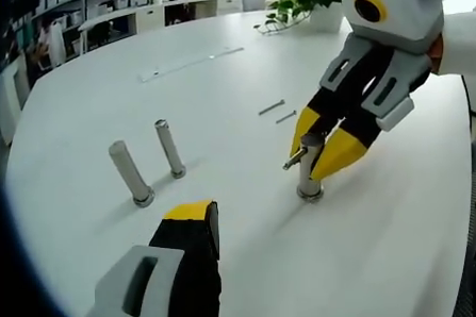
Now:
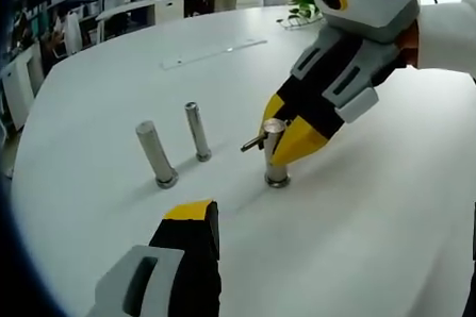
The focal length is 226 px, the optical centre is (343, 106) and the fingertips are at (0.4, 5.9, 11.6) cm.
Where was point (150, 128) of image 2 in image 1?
[121, 148]
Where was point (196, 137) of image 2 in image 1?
[169, 155]
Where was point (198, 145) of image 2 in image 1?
[172, 162]
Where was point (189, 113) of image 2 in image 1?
[159, 130]
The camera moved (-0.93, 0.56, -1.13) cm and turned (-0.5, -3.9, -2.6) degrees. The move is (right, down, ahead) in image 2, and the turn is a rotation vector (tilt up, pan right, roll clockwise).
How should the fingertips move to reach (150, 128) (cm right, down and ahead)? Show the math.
Same point in image 1: (121, 148)
Lens distortion: too large to triangulate
Depth by eye ~ 13.6 cm
Right of the camera ~ -16.1 cm
Down from the camera ~ 1.8 cm
From the fingertips = (right, down, depth) - fingertips = (-16.1, 1.8, 13.6) - (0.4, 5.9, 11.6) = (-16.5, -4.1, 2.0) cm
Would closing now pinch that exact spot? no
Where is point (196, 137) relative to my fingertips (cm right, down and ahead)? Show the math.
Same point in image 1: (169, 155)
Lens distortion: too large to triangulate
Depth by eye ~ 18.6 cm
Right of the camera ~ -14.4 cm
Down from the camera ~ 3.0 cm
From the fingertips = (right, down, depth) - fingertips = (-14.4, 3.0, 18.6) - (0.4, 5.9, 11.6) = (-14.8, -2.9, 7.0) cm
Would closing now pinch that exact spot? no
